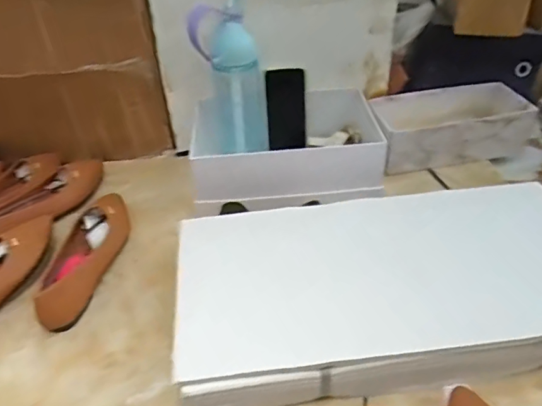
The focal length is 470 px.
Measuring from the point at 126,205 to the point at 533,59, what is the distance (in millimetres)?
776

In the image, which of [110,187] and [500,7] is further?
[110,187]

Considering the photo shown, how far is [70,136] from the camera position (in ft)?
2.98

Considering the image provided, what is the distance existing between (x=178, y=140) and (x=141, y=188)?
0.412 feet

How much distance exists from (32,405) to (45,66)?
0.56 metres

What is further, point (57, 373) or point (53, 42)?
point (53, 42)

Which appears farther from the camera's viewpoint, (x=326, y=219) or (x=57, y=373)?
(x=326, y=219)

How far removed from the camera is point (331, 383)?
504mm

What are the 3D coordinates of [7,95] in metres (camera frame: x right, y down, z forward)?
(-0.483, -0.197, 0.861)

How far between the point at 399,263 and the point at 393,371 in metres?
0.24

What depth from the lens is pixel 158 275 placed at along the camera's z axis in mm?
668

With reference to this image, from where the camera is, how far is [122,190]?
0.82 meters

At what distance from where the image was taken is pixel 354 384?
509 mm

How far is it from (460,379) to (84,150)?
77.1 cm

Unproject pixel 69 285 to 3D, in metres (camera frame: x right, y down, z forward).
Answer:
(-0.260, 0.107, 0.608)

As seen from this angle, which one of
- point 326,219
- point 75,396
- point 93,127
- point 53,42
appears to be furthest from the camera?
point 93,127

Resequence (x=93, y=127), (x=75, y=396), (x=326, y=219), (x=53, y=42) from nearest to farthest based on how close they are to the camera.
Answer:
(x=75, y=396), (x=326, y=219), (x=53, y=42), (x=93, y=127)

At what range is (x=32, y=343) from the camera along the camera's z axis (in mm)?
584

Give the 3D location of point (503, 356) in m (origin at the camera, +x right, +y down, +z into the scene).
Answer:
(0.257, 0.170, 0.521)

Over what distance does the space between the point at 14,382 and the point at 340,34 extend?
0.70 meters

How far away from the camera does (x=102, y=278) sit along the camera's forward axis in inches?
26.31

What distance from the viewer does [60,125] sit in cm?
89.8

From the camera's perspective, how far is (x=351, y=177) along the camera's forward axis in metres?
0.75
